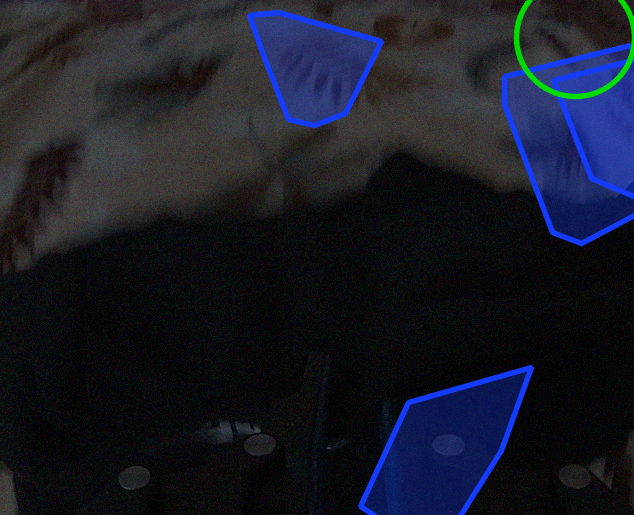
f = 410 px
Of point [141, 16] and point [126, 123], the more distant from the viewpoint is point [141, 16].
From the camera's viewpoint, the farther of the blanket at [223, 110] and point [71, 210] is the blanket at [223, 110].
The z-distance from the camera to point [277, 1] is 20 inches.
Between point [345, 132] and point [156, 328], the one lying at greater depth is point [345, 132].
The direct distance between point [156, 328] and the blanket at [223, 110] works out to 9 inches.
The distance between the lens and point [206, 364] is 6 inches.
